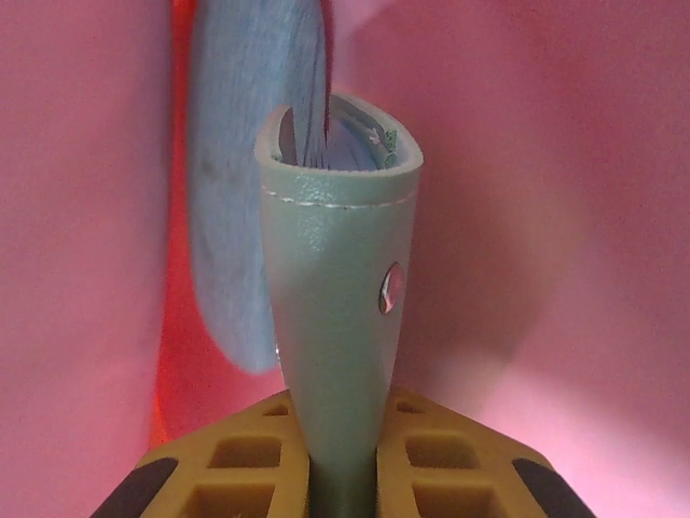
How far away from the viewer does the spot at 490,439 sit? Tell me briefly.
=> Looking through the camera, the spot at 490,439 is about 6.9 centimeters away.
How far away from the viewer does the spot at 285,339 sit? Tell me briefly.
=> Looking through the camera, the spot at 285,339 is about 6.2 centimeters away.
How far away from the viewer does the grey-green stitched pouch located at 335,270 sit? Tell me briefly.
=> Looking through the camera, the grey-green stitched pouch located at 335,270 is about 5.5 centimeters away.
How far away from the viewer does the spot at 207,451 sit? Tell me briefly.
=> Looking through the camera, the spot at 207,451 is about 6.7 centimeters away.
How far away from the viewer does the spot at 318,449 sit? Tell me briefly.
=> Looking through the camera, the spot at 318,449 is about 6.5 centimeters away.
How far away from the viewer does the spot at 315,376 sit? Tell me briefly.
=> Looking through the camera, the spot at 315,376 is about 6.1 centimeters away.
